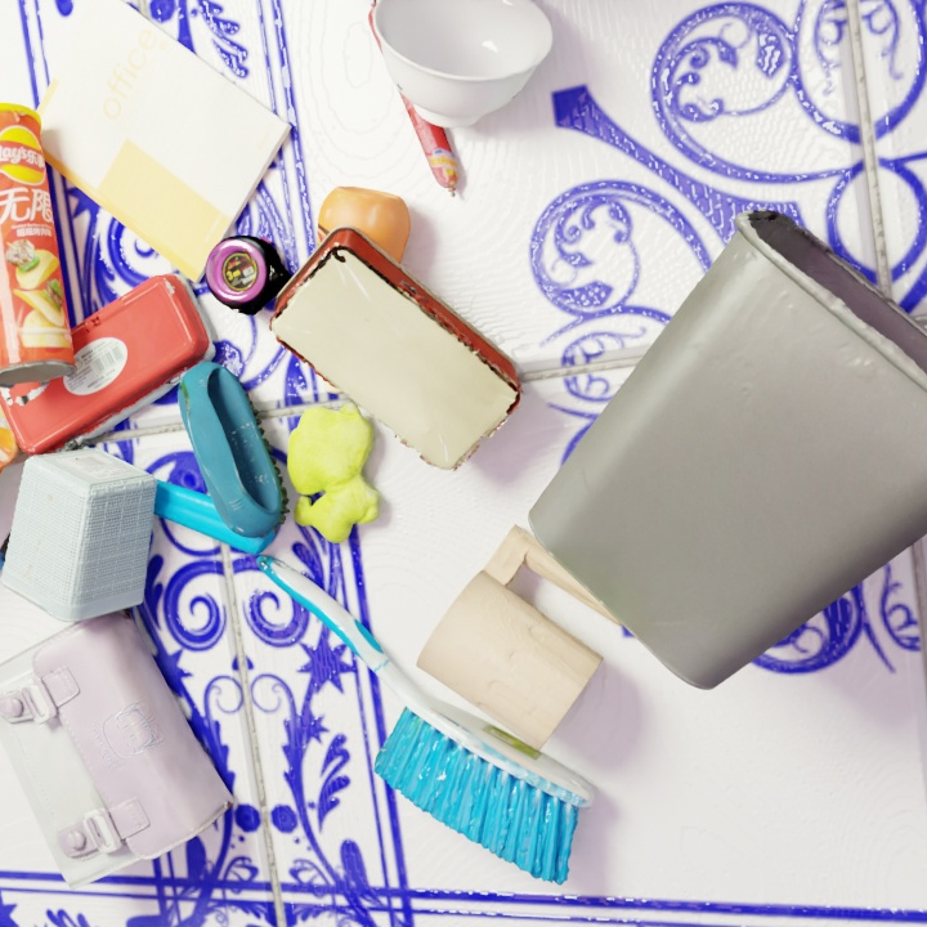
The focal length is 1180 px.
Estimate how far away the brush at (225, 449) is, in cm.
89.6
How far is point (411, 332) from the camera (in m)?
0.766
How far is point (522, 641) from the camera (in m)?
0.786
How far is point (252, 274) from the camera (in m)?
0.881
